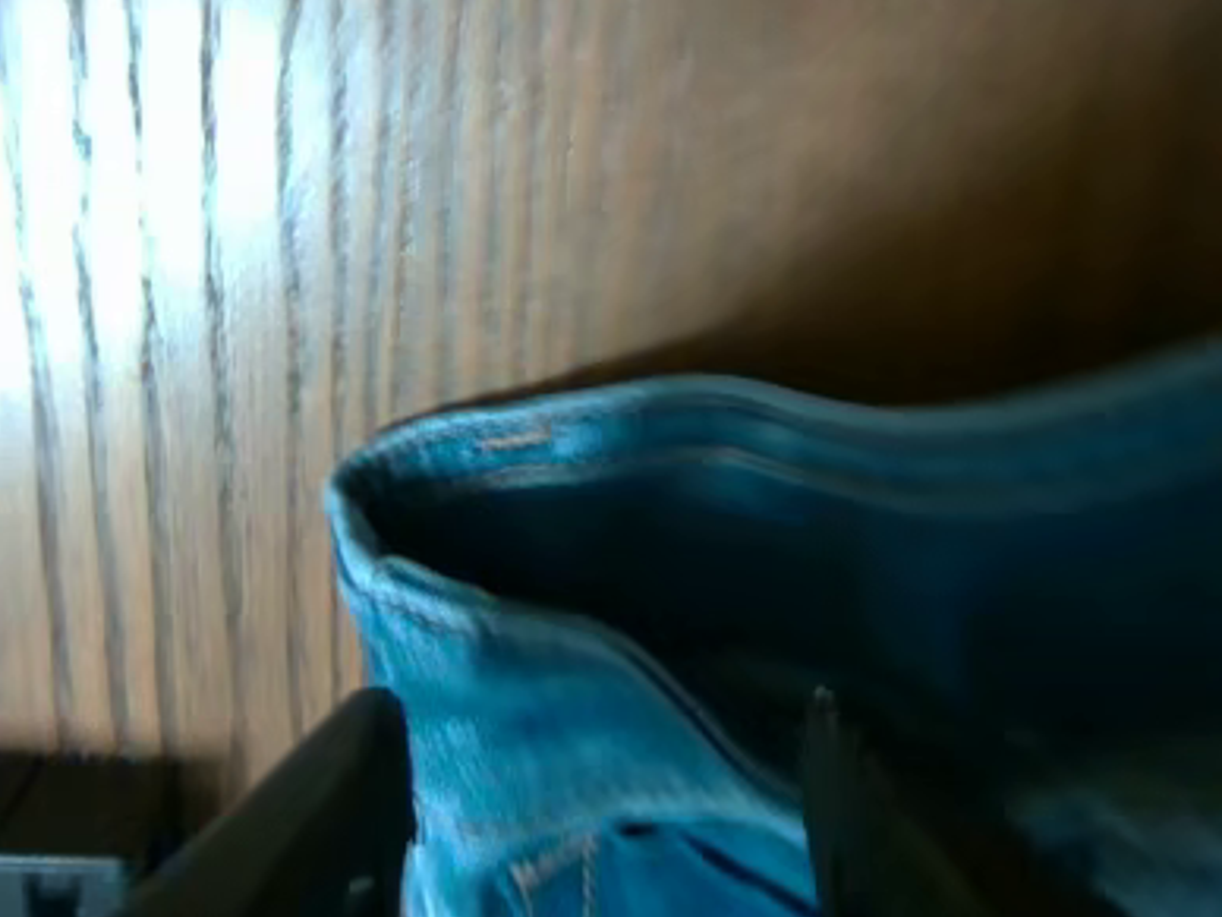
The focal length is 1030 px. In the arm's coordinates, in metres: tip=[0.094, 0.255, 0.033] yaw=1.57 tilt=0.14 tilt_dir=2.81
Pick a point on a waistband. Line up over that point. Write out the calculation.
Waistband: at (634, 490)
Where the gripper would land: (590, 554)
Error right in the image ~ 0.006 m
Error up in the image ~ 0.009 m
Image right, in the arm's axes = (cos(yaw), sin(yaw)) = (cos(1.57), sin(1.57)) = (0.001, 1.000)
Image up, in the arm's axes = (-sin(yaw), cos(yaw)) = (-1.000, 0.001)
Move = error right * image right + error up * image up = 0.006 * (0.001, 1.000) + 0.009 * (-1.000, 0.001) = (-0.009, 0.006) m
Goal = tip + move = (0.094, 0.255) + (-0.009, 0.006) = (0.085, 0.261) m
Length of the move = sqrt((-0.009)**2 + 0.006**2) = 0.011 m
Lined up already (within 0.02 m)? 0.011 < 0.02, so yes
